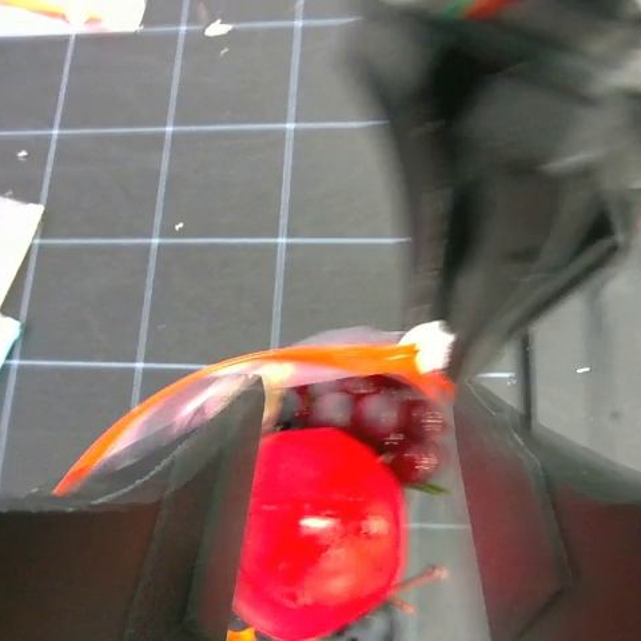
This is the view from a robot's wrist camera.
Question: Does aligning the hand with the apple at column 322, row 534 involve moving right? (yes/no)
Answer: no

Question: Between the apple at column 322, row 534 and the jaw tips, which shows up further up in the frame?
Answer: the jaw tips

